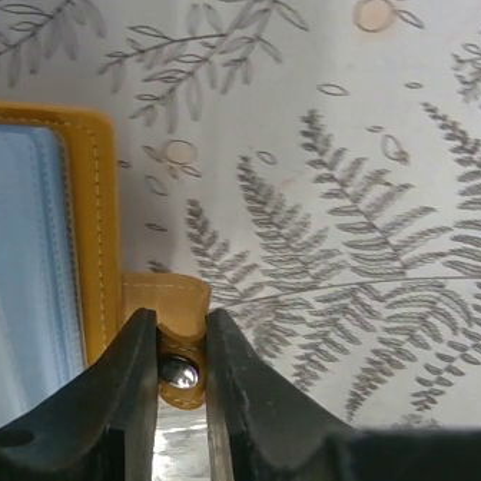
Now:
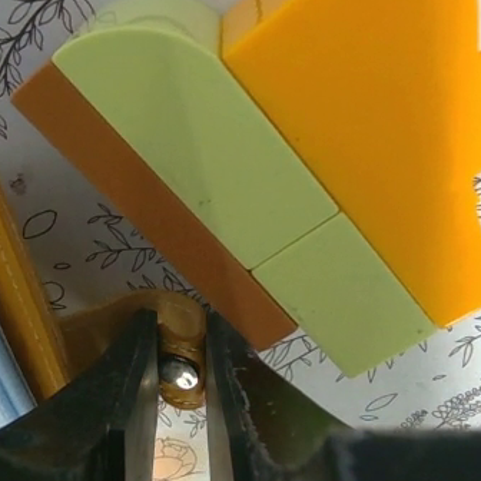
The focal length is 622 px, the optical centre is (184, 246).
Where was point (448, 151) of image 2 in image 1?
out of view
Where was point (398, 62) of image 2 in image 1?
out of view
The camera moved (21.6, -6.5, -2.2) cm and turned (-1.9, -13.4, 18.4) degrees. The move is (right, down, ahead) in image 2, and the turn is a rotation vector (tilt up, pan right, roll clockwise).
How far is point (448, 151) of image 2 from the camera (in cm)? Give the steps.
Same point in image 1: out of view, so can't triangulate
Depth by eye ≈ 9.4 cm
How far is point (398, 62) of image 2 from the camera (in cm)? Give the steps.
Same point in image 1: out of view, so can't triangulate
Depth by eye ≈ 8.8 cm
